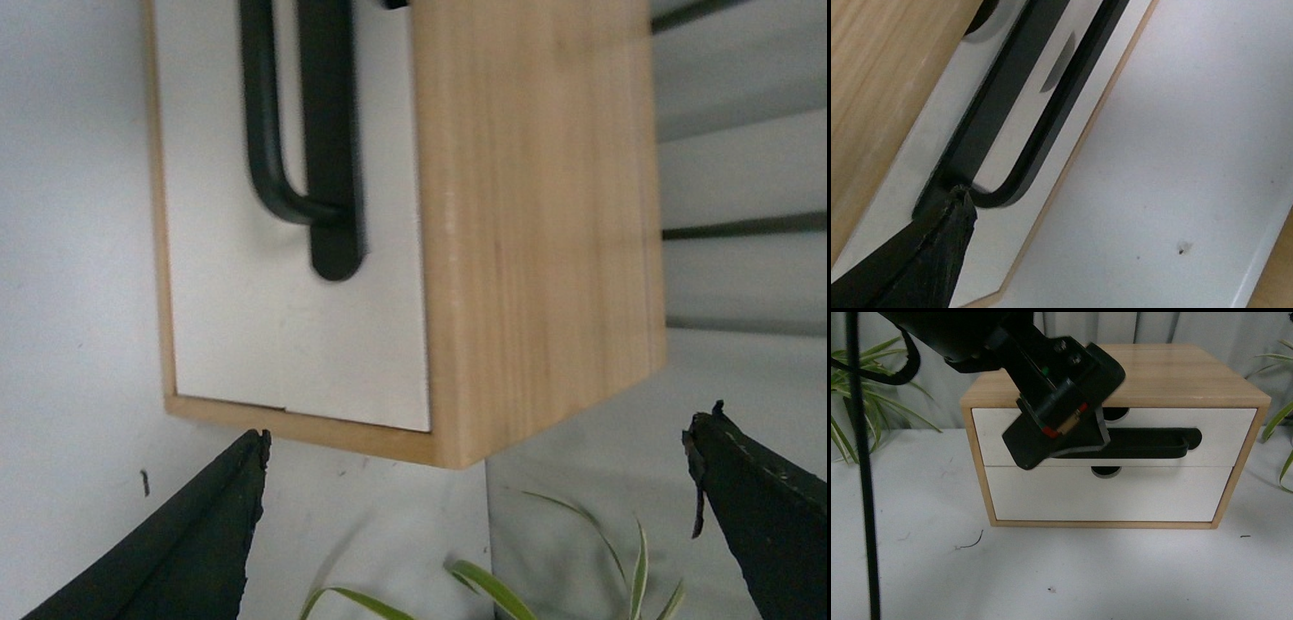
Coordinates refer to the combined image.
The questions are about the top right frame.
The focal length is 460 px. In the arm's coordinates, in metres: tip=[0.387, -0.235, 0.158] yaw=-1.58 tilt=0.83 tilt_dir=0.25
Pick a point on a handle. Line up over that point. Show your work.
Handle: at (1090, 47)
Where the gripper would land: (1202, 215)
Error right in the image ≈ -0.037 m
Error up in the image ≈ 0.068 m
Image right, in the arm's axes = (cos(yaw), sin(yaw)) = (cos(-1.58), sin(-1.58)) = (-0.009, -1.000)
Image up, in the arm's axes = (-sin(yaw), cos(yaw)) = (1.000, -0.009)
Move = error right × image right + error up × image up = -0.037 × (-0.009, -1.000) + 0.068 × (1.000, -0.009) = (0.068, 0.036) m
Goal = tip + move = (0.387, -0.235) + (0.068, 0.036) = (0.455, -0.199) m
Length of the move = √(0.068² + 0.036²) = 0.077 m
Lined up already (within 0.02 m)? 0.077 ≥ 0.02, so no
